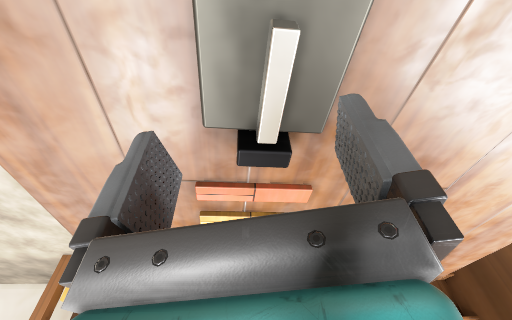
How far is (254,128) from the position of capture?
8.95 inches

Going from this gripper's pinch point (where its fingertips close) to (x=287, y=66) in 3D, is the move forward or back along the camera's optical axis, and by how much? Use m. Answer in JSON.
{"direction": "forward", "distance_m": 0.027}

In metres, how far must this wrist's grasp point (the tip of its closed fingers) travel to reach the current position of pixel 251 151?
0.084

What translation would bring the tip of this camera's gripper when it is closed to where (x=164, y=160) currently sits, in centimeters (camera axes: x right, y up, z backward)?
(-4.6, -1.1, 0.3)

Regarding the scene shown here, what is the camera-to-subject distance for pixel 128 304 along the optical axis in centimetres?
6.0

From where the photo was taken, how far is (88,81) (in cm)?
19.5

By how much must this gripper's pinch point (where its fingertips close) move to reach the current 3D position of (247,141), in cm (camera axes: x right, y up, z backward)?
(-0.5, 0.7, -9.1)

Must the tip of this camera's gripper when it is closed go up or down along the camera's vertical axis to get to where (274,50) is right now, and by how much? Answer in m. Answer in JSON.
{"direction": "up", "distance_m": 0.059}

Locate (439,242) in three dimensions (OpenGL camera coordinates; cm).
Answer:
(4.8, -2.2, -6.2)

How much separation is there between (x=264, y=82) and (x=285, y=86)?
0.050 ft

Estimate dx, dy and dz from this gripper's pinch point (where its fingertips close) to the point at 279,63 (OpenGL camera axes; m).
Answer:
(0.019, 0.053, -0.025)

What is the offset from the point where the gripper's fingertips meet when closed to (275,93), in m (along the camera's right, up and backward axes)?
(0.018, 0.038, -0.041)

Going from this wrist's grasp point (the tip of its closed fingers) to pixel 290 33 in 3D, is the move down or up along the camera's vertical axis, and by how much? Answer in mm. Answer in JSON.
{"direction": "up", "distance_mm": 66}

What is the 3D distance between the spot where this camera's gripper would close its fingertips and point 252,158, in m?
0.090

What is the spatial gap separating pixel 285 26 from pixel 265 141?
0.300ft

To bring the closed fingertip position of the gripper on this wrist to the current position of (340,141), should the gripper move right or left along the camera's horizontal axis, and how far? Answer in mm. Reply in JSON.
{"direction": "right", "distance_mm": 47}

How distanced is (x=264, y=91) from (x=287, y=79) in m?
0.018

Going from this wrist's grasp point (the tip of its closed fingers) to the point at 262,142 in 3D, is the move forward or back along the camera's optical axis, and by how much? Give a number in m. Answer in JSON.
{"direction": "forward", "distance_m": 0.076}

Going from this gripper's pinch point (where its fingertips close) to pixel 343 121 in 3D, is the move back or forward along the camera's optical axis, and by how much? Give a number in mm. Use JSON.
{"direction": "back", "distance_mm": 22}

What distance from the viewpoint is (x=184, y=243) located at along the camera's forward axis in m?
0.067
